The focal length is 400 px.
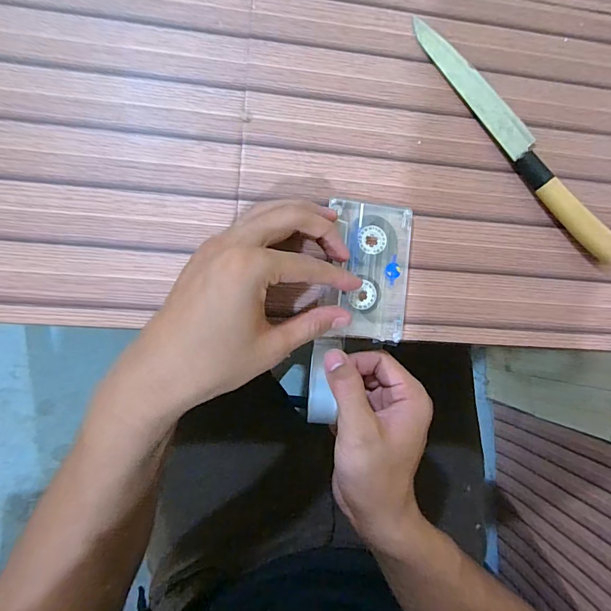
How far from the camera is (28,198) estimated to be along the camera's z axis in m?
0.298

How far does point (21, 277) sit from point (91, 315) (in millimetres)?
52

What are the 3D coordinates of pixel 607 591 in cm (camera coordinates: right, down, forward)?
(52.7, 49.6, 65.8)

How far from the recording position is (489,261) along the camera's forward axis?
303 mm

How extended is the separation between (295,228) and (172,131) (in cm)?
12.9

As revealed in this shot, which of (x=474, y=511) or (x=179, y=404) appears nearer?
(x=179, y=404)

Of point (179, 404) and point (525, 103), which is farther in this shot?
point (525, 103)

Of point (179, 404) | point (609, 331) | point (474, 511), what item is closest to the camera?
point (179, 404)

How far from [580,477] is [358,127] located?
791 millimetres

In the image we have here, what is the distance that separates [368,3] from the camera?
317 mm

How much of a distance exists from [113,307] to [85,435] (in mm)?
87

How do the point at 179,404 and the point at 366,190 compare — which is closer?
the point at 179,404

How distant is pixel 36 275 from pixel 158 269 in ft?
0.256

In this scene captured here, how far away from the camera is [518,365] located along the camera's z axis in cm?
88.6

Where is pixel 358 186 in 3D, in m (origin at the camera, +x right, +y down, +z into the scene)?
(0.043, -0.092, 0.305)

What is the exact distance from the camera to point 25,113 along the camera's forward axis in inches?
11.95

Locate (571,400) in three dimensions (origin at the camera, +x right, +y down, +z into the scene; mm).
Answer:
(514, 183, 726)

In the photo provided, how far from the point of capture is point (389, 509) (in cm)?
26.2

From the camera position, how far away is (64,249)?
0.970 feet

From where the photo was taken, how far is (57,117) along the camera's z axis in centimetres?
30.2

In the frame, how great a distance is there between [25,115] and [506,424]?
3.487 ft

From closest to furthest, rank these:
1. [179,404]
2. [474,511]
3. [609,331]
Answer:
1. [179,404]
2. [609,331]
3. [474,511]

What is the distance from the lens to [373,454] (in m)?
0.255
